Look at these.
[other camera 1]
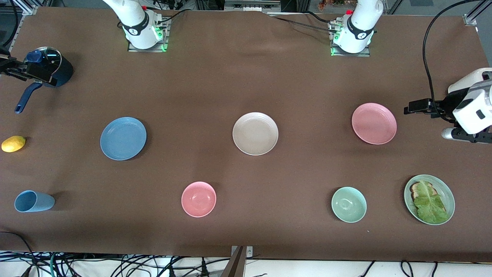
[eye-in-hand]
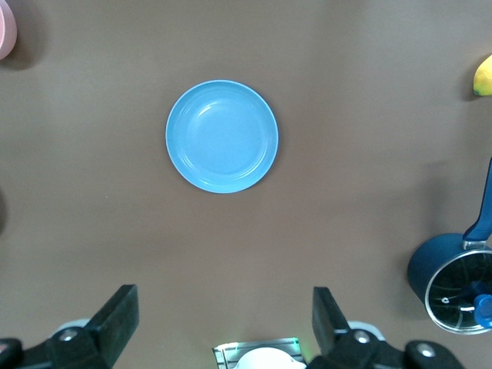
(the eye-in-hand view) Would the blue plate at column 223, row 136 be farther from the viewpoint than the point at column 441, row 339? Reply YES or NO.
NO.
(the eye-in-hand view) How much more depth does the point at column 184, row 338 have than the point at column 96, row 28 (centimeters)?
17.2 centimeters.
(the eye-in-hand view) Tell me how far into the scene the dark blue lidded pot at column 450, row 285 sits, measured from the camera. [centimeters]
52.9 centimeters.
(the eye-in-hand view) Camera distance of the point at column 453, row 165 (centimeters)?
54.4 centimeters.
